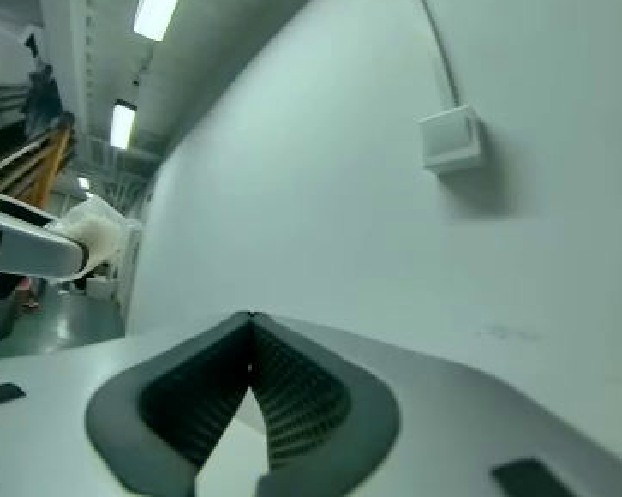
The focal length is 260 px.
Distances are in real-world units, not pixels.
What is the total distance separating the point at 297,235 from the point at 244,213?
0.31 metres

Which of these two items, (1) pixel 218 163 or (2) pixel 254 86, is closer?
(2) pixel 254 86

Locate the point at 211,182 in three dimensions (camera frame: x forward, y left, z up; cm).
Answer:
(116.2, 48.3, 31.6)

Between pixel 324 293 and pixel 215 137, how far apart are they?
1.14 m

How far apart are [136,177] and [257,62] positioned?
3.53 meters

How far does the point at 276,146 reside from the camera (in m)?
0.76

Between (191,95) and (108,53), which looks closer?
(108,53)

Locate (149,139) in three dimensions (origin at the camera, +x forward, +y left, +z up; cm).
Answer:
(275.9, 212.6, 140.6)

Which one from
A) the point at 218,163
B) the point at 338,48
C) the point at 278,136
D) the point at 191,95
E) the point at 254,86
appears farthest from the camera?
the point at 191,95

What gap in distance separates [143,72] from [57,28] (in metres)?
0.81

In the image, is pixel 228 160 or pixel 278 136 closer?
pixel 278 136

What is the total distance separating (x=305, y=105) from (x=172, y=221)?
1.42m

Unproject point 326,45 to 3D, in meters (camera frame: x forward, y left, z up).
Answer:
(0.629, -0.075, 0.596)

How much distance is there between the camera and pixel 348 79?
55.2cm

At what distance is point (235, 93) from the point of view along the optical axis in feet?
3.75

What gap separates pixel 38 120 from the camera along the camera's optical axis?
2.33 metres

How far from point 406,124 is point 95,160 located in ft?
14.73

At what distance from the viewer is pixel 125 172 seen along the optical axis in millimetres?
3287

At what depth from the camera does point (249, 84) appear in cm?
102.4

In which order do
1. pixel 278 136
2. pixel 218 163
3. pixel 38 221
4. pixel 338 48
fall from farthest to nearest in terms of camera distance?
pixel 218 163 > pixel 278 136 > pixel 338 48 > pixel 38 221

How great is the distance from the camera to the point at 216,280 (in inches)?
36.68

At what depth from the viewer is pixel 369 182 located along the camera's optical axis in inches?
19.36

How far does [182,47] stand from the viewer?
1.30 meters
